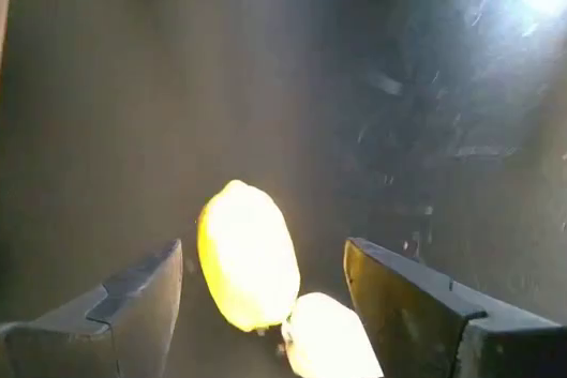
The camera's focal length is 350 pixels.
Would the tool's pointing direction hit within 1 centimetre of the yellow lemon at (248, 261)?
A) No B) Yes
A

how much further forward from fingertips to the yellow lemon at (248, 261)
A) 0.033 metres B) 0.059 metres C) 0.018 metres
A

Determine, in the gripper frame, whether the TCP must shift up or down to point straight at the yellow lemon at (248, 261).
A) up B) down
B

